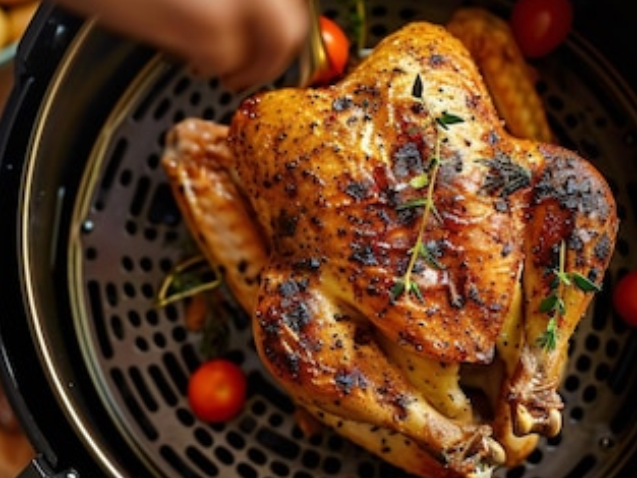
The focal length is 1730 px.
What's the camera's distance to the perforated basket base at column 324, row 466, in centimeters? That's 66.0 centimeters.
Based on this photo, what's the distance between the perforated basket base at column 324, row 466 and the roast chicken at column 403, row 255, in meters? ~0.106 meters
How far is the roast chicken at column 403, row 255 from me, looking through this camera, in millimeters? The depth is 594 millimeters.
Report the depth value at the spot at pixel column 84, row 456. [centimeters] Looks like 62.5 centimeters.
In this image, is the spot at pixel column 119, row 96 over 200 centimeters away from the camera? nope
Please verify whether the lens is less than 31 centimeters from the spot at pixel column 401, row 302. nope
